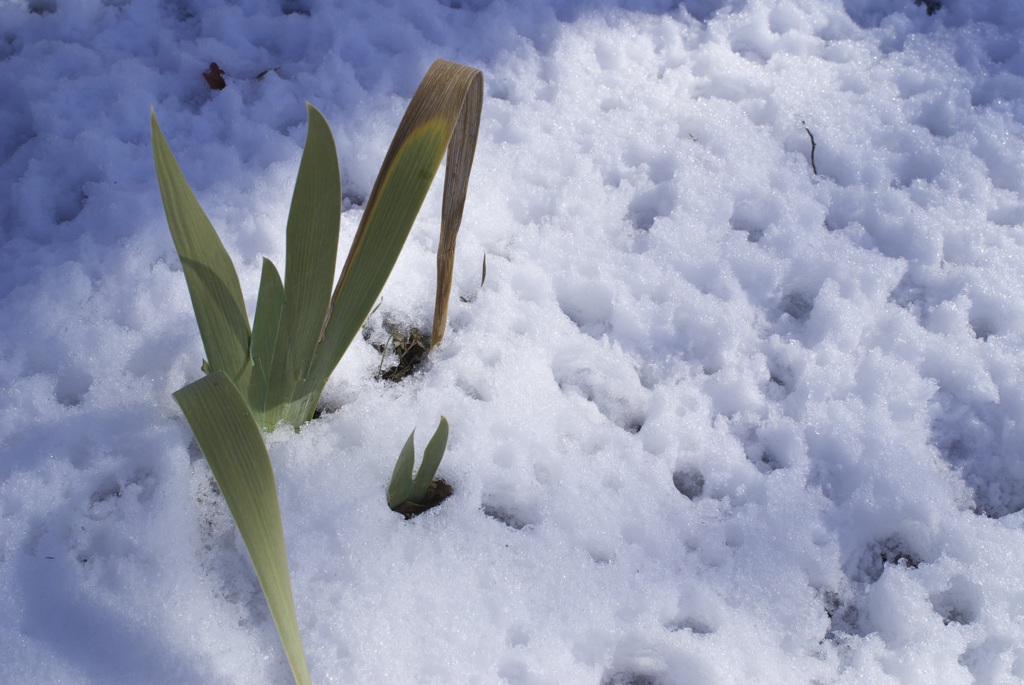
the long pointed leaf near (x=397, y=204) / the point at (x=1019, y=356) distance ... 52.7 centimetres
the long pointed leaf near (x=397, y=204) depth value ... 58.4 centimetres
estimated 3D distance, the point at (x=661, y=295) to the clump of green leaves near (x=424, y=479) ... 27.4 centimetres
